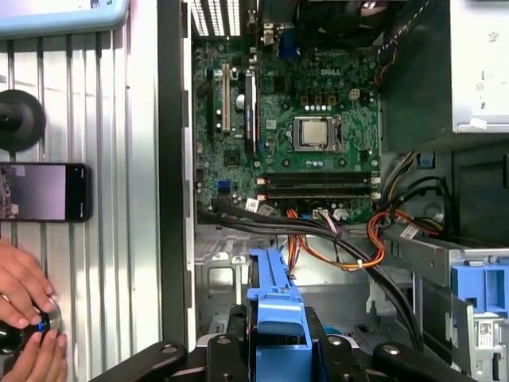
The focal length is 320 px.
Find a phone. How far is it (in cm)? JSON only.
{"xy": [37, 191], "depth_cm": 41.3}
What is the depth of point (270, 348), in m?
0.114
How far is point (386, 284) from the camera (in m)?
0.331
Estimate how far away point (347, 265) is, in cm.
33.8
